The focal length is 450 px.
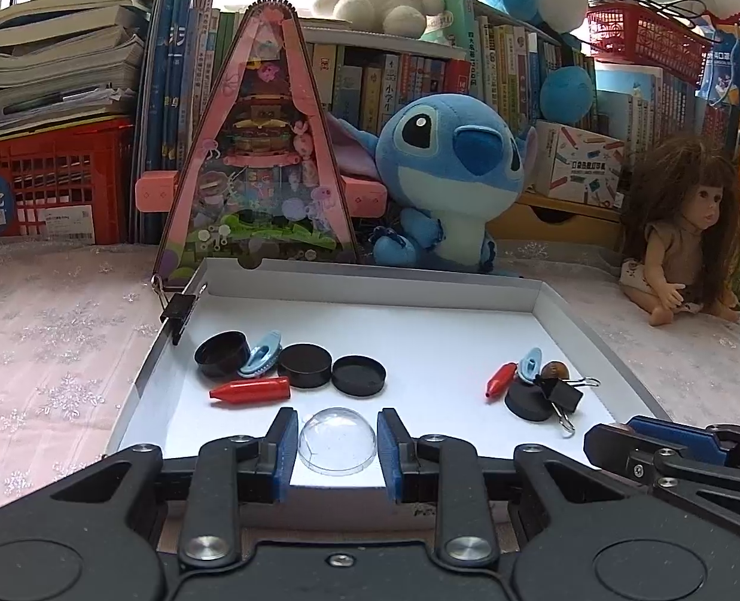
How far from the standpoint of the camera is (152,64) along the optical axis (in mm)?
372

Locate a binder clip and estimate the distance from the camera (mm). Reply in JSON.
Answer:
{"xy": [177, 311], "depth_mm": 261}

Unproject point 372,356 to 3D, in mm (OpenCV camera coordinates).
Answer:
(2, 39, 310)

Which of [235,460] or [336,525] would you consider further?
[336,525]

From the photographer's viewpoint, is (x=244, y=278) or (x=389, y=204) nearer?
(x=244, y=278)

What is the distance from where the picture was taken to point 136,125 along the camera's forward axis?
1.300 ft

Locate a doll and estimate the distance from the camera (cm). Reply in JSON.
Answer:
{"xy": [684, 233], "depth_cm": 46.8}

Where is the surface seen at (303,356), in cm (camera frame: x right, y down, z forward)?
(-4.1, 3.5, 27.6)

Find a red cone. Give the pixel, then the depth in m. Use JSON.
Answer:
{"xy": [250, 391], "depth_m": 0.242}

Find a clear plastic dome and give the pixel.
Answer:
(337,439)

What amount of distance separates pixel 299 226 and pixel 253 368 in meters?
0.160

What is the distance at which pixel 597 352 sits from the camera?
0.309 metres

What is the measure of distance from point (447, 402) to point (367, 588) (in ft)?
0.752

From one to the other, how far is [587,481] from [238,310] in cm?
30.1

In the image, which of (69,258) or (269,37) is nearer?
(269,37)

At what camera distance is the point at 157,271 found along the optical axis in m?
0.355

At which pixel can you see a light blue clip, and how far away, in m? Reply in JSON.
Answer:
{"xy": [259, 348], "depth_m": 0.273}

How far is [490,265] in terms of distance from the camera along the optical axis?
414mm

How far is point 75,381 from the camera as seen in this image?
0.229 m

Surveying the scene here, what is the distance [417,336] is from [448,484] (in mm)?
261

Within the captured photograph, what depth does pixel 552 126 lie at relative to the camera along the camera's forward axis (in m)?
0.508

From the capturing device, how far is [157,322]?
0.306 m

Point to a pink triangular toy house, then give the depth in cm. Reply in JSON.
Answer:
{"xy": [259, 162], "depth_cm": 35.5}
